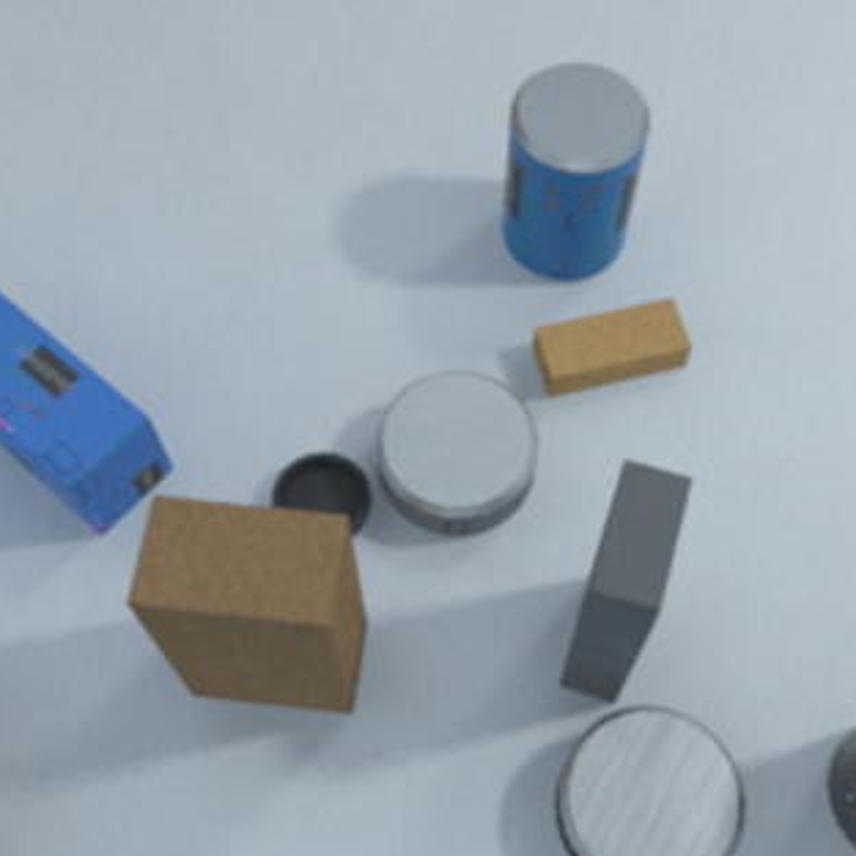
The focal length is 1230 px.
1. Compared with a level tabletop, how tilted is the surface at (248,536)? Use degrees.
0
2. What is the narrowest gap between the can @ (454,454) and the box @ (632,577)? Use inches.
2.0
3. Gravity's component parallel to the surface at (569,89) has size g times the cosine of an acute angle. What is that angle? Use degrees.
90
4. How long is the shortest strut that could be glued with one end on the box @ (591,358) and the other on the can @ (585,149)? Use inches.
1.4
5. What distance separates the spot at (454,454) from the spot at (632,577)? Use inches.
6.7
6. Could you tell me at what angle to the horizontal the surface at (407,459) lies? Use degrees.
0
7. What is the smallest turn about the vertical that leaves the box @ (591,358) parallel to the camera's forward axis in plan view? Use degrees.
77
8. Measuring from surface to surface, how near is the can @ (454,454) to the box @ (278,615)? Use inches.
2.2
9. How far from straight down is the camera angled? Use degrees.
27
